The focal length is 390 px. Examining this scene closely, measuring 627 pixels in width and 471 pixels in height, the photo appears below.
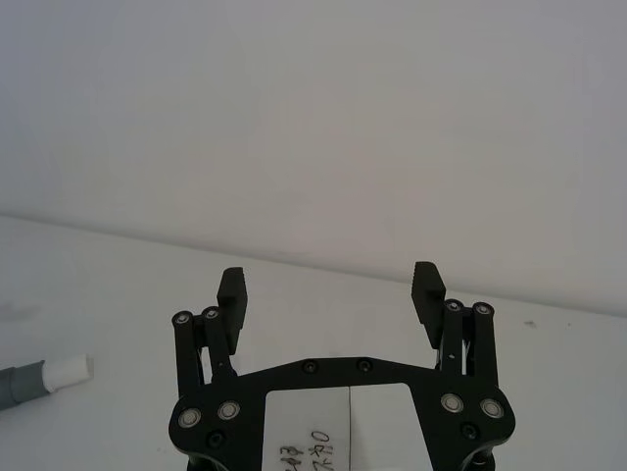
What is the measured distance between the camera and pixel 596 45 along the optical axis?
11.30 inches

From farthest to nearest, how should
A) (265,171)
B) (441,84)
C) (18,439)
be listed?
(265,171), (441,84), (18,439)

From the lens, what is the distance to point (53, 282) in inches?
14.18

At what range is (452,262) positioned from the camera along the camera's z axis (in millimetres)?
402

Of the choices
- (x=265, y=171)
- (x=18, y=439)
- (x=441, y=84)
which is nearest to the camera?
(x=18, y=439)

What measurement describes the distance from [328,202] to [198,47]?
0.615ft

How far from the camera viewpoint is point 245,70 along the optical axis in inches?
13.56

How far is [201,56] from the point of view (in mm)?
346

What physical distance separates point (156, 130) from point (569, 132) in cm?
38.5

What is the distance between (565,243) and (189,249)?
1.253ft

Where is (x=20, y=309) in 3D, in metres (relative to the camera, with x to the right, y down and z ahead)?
(-0.255, 0.064, 0.330)

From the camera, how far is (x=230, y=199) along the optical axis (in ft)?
1.372

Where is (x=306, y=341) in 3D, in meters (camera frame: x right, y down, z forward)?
(-0.008, 0.087, 0.315)

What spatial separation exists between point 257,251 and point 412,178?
0.627 ft

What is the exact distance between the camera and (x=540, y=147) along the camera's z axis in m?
0.330

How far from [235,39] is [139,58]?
0.100m

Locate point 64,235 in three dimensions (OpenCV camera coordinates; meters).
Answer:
(-0.280, -0.001, 0.426)

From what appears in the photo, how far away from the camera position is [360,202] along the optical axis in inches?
15.35

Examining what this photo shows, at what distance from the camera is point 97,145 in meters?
0.418

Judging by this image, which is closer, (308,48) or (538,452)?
(538,452)

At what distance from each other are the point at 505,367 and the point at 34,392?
345mm

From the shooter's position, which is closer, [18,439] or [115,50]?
[18,439]

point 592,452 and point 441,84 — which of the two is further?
point 441,84
